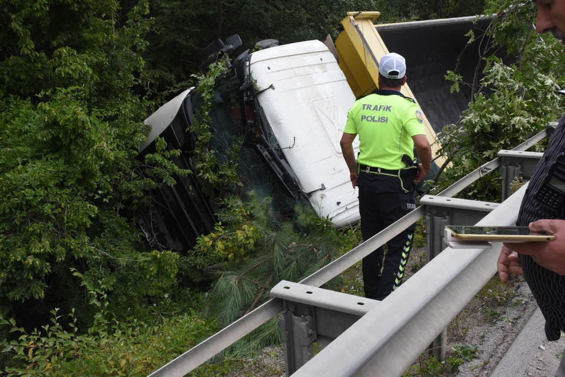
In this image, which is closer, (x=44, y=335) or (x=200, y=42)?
(x=44, y=335)

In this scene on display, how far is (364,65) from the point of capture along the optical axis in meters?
7.23

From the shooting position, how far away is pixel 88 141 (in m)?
4.88

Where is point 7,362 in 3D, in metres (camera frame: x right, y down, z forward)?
(-2.13, 1.35, 4.39)

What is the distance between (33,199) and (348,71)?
14.9ft

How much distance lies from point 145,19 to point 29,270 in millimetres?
3367

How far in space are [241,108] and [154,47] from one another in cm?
618

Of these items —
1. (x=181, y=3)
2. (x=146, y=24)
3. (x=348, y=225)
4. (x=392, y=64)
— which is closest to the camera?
(x=392, y=64)

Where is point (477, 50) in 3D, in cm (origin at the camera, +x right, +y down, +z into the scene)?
(374, -265, 1082)

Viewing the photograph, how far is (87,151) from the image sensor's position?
16.0 ft

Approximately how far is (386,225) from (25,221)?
287 cm

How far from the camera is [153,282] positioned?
5.30 m

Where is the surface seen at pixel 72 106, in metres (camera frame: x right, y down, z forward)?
(-1.80, -0.70, 4.85)

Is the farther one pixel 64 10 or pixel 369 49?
pixel 369 49

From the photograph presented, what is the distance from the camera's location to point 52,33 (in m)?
5.72

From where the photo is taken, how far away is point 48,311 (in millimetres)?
5422

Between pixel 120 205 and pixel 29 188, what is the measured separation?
4.45 ft

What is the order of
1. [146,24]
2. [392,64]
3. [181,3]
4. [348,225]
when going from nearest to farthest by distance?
1. [392,64]
2. [348,225]
3. [146,24]
4. [181,3]

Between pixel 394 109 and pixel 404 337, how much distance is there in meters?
2.98

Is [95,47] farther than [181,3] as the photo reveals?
No

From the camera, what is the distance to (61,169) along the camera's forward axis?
484 cm

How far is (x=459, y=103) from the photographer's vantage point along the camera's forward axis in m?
10.5

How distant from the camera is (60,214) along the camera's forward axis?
476cm
